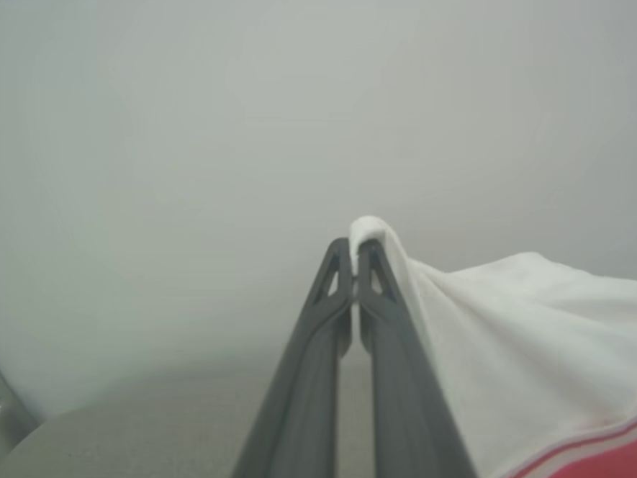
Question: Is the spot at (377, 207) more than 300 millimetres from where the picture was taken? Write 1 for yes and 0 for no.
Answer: 1

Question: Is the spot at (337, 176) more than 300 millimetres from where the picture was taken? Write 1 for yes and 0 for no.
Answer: 1

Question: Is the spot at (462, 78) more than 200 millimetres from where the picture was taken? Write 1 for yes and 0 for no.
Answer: 1

